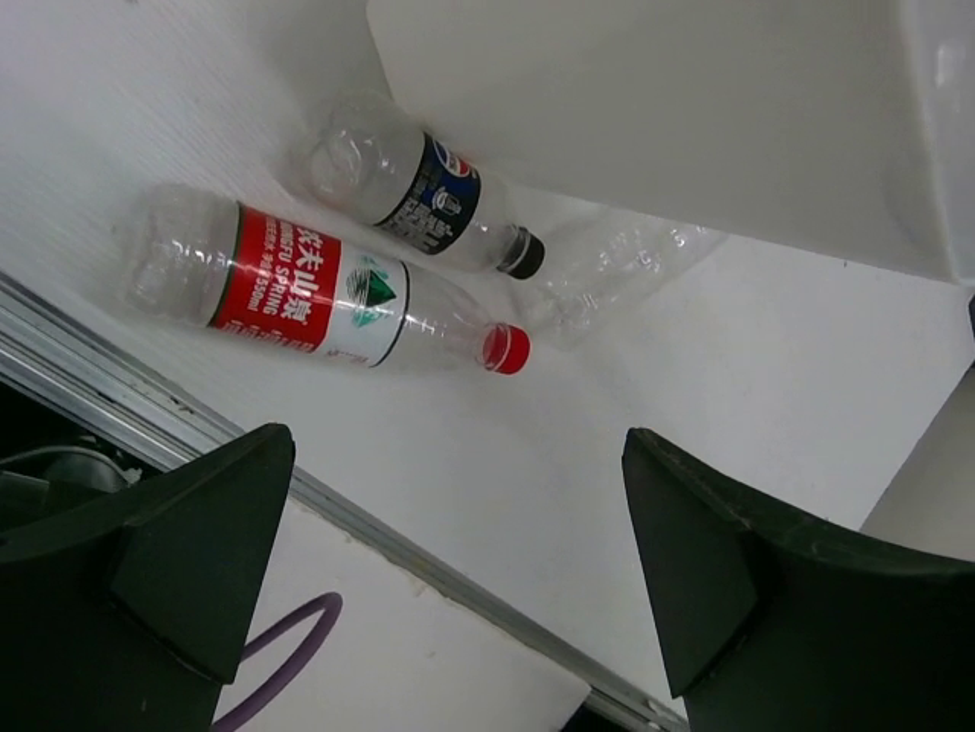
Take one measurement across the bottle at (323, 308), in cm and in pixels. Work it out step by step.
Physical span ≈ 5.9 cm
Opposite edges: (312, 353), (340, 241)
Span in pixels = √((340 - 312)² + (353 - 241)²) = 115 px
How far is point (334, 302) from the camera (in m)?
0.29
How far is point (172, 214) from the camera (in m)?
0.27
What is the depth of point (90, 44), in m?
0.27
